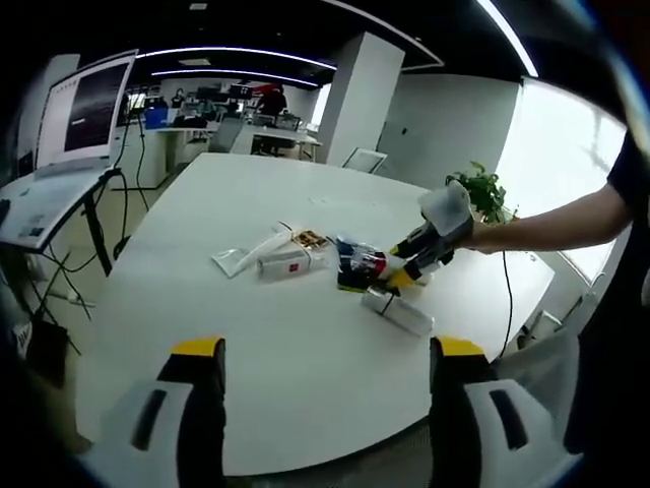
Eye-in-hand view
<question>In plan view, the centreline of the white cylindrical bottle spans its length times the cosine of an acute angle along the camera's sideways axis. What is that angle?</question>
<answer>About 36 deg.</answer>
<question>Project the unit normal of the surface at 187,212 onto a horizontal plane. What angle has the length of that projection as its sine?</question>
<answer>About 0 deg.</answer>
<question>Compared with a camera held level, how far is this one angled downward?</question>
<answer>About 31 deg.</answer>
